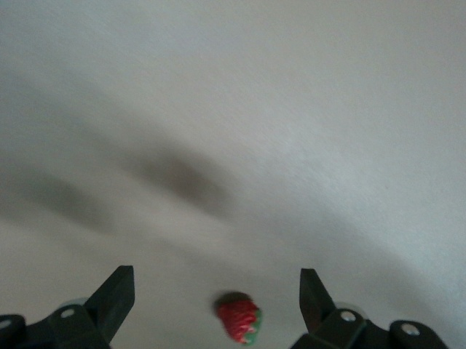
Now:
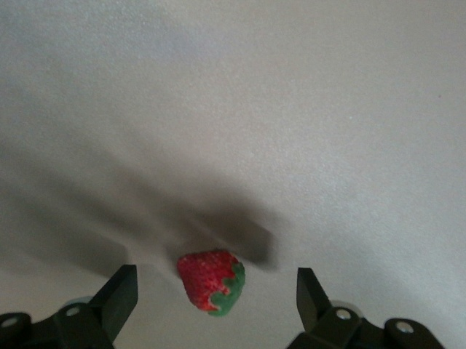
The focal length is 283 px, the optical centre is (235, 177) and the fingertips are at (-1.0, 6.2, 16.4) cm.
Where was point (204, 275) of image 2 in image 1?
[237, 321]
